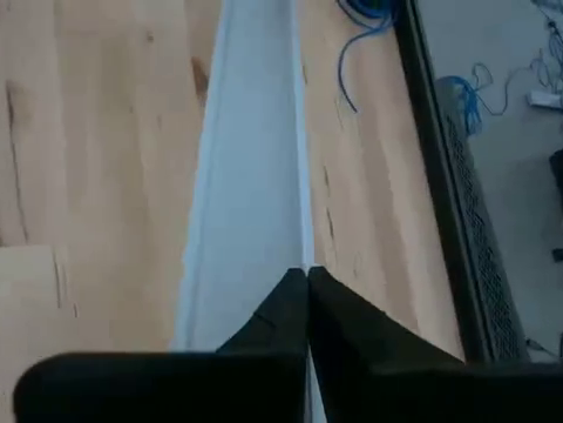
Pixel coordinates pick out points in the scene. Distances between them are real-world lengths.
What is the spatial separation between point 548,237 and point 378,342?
88.51 inches

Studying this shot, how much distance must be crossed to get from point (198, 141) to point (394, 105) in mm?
214

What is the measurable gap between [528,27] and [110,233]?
9.224 ft

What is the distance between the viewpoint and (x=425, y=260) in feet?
1.17

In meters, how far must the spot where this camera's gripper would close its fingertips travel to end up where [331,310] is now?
0.03

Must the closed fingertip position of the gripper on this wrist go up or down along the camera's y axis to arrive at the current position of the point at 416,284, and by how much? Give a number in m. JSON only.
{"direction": "down", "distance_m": 0.047}

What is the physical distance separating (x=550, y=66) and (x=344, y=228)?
2677 millimetres

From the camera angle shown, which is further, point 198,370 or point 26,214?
point 26,214

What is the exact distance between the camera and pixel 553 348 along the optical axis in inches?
67.76

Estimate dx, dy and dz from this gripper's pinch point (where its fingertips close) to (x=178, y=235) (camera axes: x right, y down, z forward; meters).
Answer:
(-0.074, -0.003, 0.137)

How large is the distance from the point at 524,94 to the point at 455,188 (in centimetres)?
216.7

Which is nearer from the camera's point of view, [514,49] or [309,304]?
[309,304]

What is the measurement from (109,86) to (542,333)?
203.4 centimetres

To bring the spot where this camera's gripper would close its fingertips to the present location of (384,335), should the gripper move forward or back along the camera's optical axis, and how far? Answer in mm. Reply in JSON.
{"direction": "back", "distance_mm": 42}

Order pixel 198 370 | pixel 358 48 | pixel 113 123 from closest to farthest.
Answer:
pixel 198 370, pixel 113 123, pixel 358 48

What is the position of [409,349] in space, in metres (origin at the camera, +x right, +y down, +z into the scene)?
(0.021, 0.022, 0.062)

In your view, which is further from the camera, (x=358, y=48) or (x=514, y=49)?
(x=514, y=49)

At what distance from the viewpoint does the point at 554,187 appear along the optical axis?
203.7cm

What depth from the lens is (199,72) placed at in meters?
0.28

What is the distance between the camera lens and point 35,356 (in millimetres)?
194

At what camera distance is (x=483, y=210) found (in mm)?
386

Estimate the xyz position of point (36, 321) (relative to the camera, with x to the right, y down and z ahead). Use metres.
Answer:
(-0.131, 0.059, 0.198)

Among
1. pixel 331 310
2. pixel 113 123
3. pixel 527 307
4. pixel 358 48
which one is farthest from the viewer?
pixel 527 307

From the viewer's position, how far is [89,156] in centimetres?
22.8

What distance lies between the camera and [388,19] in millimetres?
397

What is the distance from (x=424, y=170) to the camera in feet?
1.26

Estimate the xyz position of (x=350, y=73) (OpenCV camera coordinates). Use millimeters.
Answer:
(64, -130, 360)
